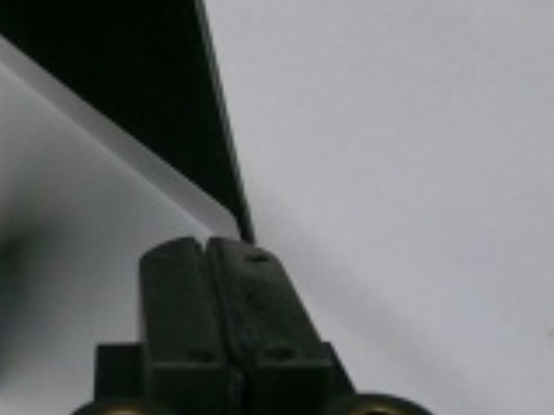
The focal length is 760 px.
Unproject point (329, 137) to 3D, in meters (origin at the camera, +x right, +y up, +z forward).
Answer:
(0.017, 0.025, 0.283)

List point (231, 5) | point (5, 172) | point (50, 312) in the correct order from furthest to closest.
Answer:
point (231, 5), point (5, 172), point (50, 312)

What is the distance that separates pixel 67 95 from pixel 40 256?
72 millimetres

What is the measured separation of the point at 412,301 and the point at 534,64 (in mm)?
123

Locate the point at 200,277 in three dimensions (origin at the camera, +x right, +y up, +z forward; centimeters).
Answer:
(-1.0, -0.9, 9.9)

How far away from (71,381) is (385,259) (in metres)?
0.107

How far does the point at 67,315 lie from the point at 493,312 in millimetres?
131

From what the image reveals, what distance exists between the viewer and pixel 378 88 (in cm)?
30.0

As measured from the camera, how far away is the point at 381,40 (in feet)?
1.039

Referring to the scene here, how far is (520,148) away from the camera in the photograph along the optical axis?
28.9 cm

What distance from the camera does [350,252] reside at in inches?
9.99

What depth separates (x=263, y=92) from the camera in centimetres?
29.4

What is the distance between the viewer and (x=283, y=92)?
0.294 metres

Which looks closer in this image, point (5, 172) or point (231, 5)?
point (5, 172)

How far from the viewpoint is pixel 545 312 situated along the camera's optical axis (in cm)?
24.9

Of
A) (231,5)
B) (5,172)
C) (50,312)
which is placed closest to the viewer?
(50,312)

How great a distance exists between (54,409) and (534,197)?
0.174m

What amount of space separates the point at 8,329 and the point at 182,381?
16.6 cm

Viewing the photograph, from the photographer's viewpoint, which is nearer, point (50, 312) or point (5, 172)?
point (50, 312)

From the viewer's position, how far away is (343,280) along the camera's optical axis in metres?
0.247

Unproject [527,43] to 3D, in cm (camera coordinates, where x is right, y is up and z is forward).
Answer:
(9.6, 6.4, 32.3)

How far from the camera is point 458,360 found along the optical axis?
0.235 metres
